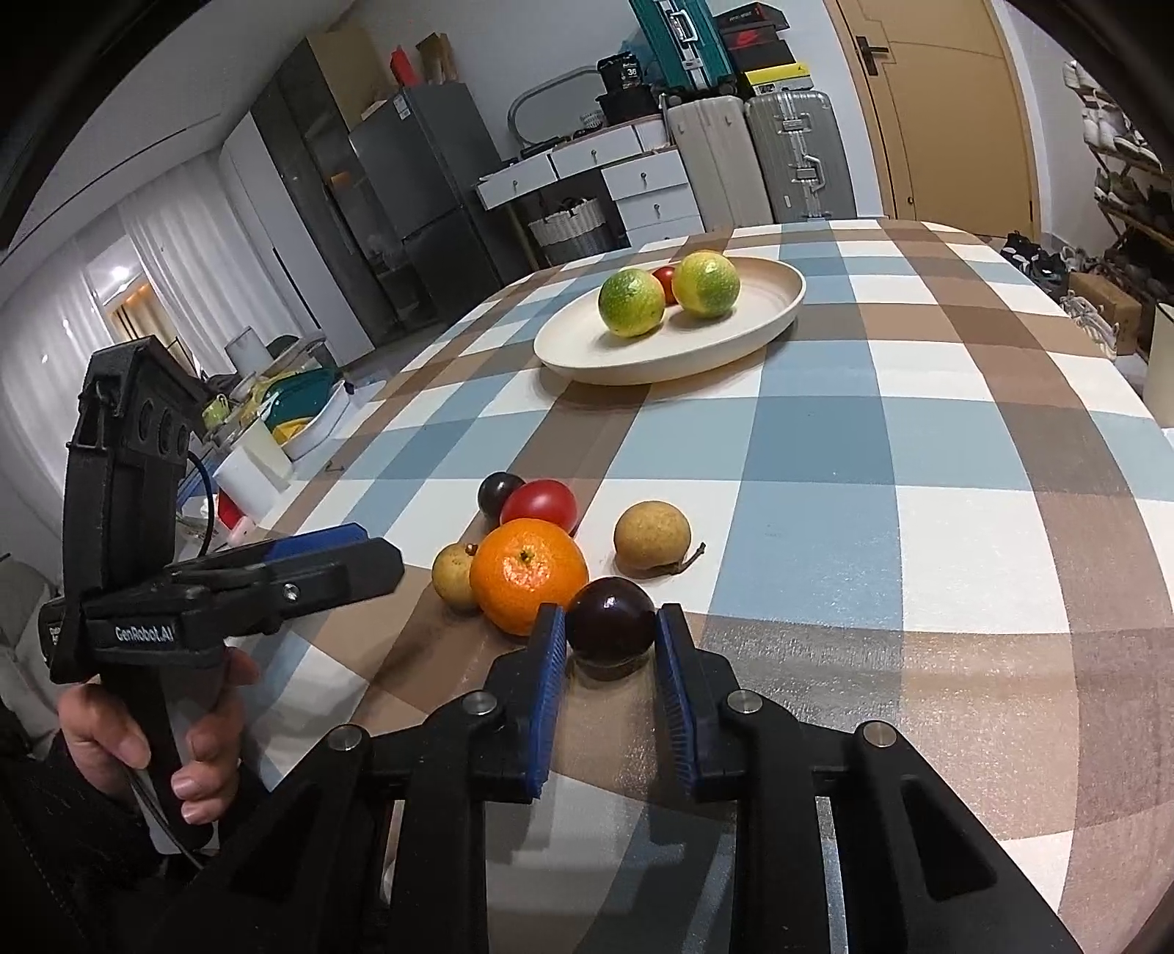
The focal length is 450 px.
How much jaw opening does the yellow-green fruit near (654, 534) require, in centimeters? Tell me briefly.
2.6 centimeters, roughly.
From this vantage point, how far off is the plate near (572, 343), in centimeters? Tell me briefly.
Estimated at 33.3 centimeters.
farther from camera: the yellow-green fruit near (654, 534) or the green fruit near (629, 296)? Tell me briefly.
The green fruit.
